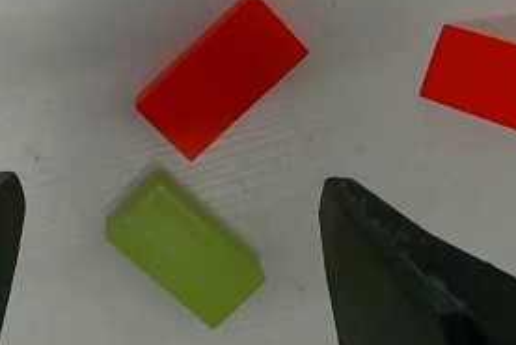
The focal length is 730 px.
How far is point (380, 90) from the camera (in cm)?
23.7
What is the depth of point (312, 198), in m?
0.245
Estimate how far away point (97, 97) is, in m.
0.229
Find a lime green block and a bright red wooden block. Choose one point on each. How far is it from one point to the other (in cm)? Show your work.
Lime green block: at (161, 228), depth ≈ 22.9 cm
Bright red wooden block: at (496, 79), depth ≈ 22.4 cm
Difference across the image ≈ 11.4 cm
Depth difference = 22.9 − 22.4 = 0.5 cm
Distance = √(difference across the image² + depth difference²) = √(11.4² + 0.5²) = 11.4 cm
